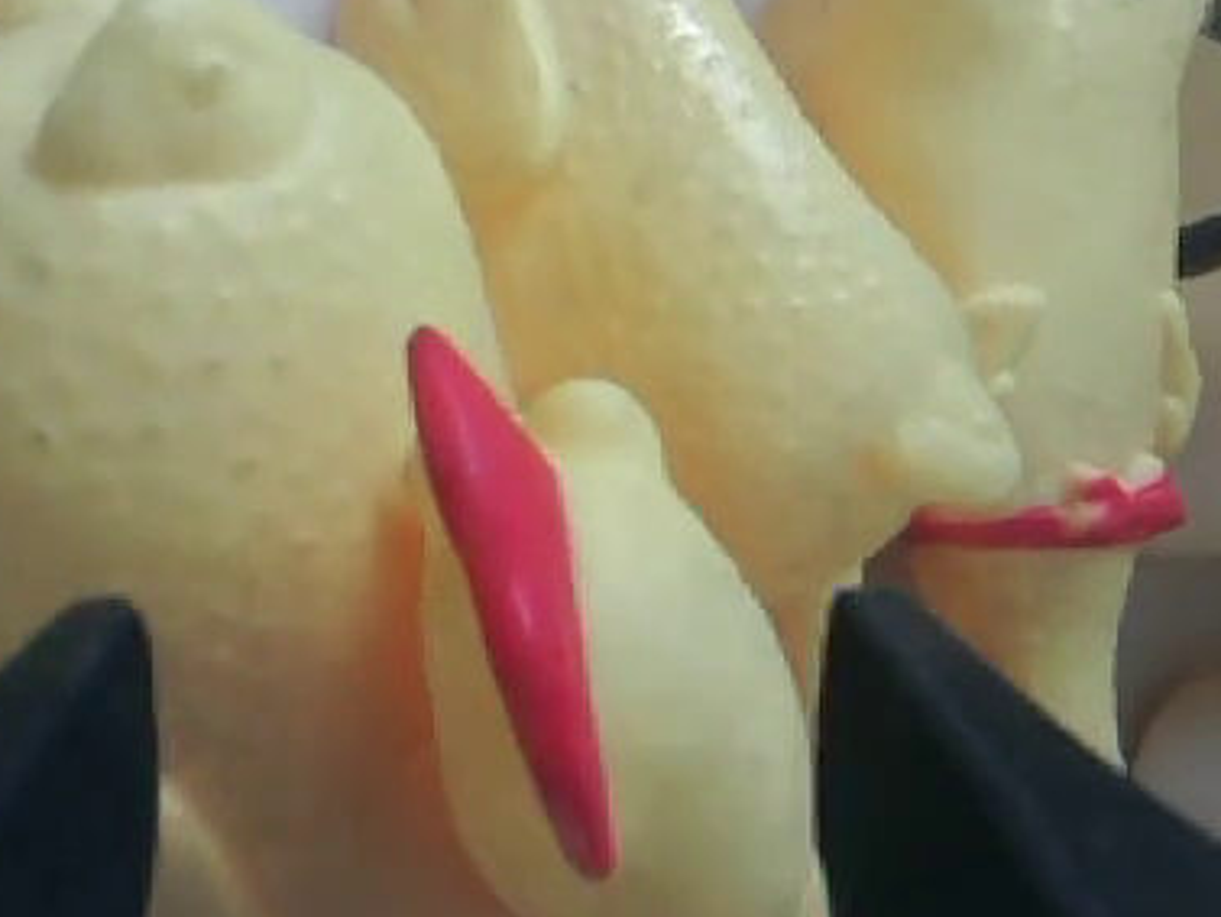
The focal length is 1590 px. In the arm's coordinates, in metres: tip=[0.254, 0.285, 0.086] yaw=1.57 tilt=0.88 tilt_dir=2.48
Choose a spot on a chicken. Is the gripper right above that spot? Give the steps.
Chicken: pixel (678, 251)
Where the gripper would land: (210, 716)
Gap right in the picture ≈ 0.070 m
Gap up in the picture ≈ 0.063 m
Picture right, in the arm's axes = (cos(yaw), sin(yaw)) = (cos(1.57), sin(1.57)) = (0.001, 1.000)
Picture up, in the arm's axes = (-sin(yaw), cos(yaw)) = (-1.000, 0.001)
Move = gap right · picture right + gap up · picture up = 0.070 · (0.001, 1.000) + 0.063 · (-1.000, 0.001) = (-0.063, 0.070) m
Goal = tip + move = (0.254, 0.285) + (-0.063, 0.070) = (0.191, 0.355) m
Distance to move = √((-0.063)² + 0.070²) = 0.094 m
Lined up (within 0.02 m)? 0.094 ≥ 0.02, so no
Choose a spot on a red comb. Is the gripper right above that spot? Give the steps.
Red comb: pixel (490, 477)
Where the gripper would land: (210, 716)
Gap right in the picture ≈ 0.006 m
Gap up in the picture ≈ 0.019 m
Picture right, in the arm's axes = (cos(yaw), sin(yaw)) = (cos(1.57), sin(1.57)) = (0.001, 1.000)
Picture up, in the arm's axes = (-sin(yaw), cos(yaw)) = (-1.000, 0.001)
Move = gap right · picture right + gap up · picture up = 0.006 · (0.001, 1.000) + 0.019 · (-1.000, 0.001) = (-0.019, 0.006) m
Goal = tip + move = (0.254, 0.285) + (-0.019, 0.006) = (0.235, 0.291) m
Distance to move = √((-0.019)² + 0.006²) = 0.01992 m
Lined up (within 0.02 m)? 0.01992 < 0.02, so yes
